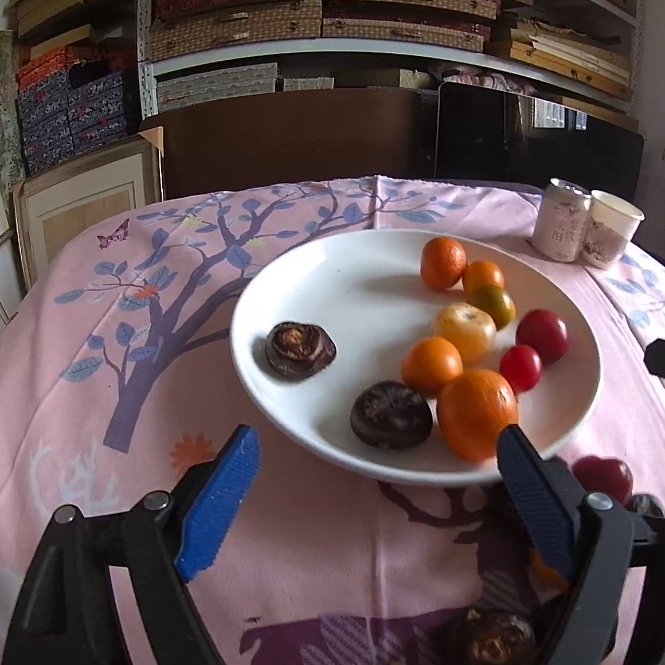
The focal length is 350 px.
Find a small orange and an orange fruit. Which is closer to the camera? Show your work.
Small orange: pixel (444, 261), depth ≈ 27.7 cm
Orange fruit: pixel (476, 404), depth ≈ 15.4 cm
Depths: 15.4 < 27.7
Closer to the camera: orange fruit
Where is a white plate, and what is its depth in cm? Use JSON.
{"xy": [355, 285], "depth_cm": 30.0}
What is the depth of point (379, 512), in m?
0.164
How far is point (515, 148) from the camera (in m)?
0.994
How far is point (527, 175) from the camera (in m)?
1.062
